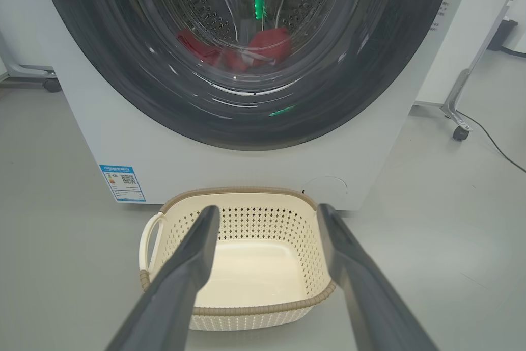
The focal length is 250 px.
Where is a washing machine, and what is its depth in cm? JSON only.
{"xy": [238, 87], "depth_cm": 37.3}
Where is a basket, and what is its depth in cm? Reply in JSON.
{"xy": [270, 281], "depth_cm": 46.5}
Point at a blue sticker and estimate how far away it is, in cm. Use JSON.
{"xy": [120, 174], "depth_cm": 47.9}
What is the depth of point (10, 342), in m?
0.35
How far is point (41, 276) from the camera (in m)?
0.43
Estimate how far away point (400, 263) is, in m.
0.53
